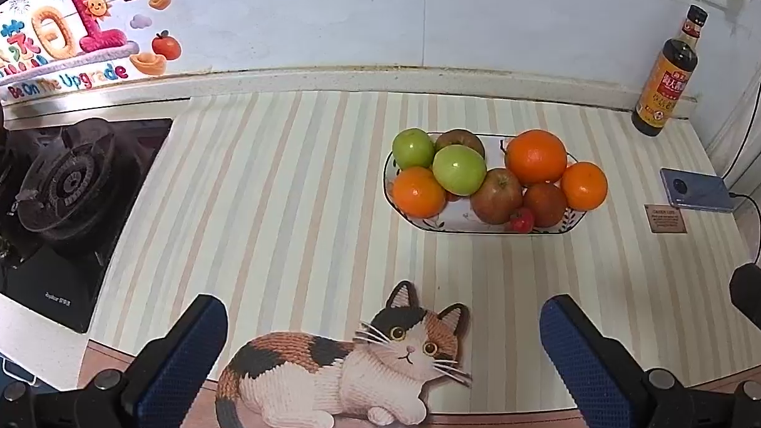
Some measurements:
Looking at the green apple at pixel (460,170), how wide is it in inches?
2.4 inches.
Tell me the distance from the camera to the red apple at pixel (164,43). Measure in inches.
22.1 inches.
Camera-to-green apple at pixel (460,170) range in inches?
16.4 inches.
